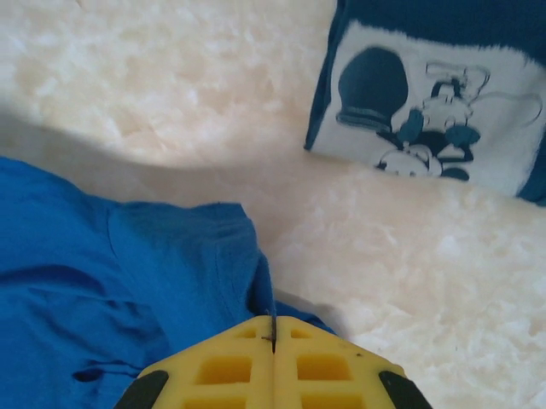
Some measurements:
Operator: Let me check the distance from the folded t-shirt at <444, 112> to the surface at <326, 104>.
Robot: 9.6cm
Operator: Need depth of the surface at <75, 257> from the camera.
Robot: 30.2cm
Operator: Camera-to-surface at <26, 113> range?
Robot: 34.2cm
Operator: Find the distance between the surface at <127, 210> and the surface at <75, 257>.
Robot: 6.7cm
